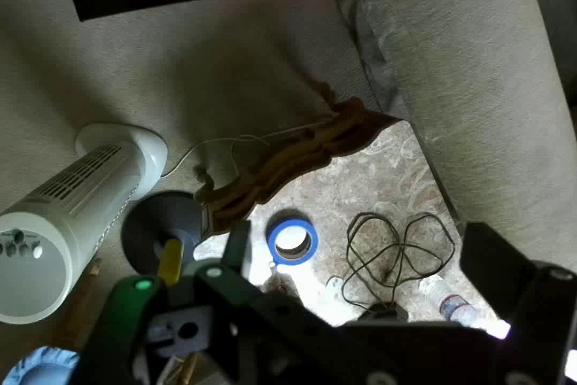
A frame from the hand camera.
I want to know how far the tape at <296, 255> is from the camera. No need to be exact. approx. 85 centimeters
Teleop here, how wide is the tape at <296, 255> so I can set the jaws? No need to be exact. approx. 11 centimeters
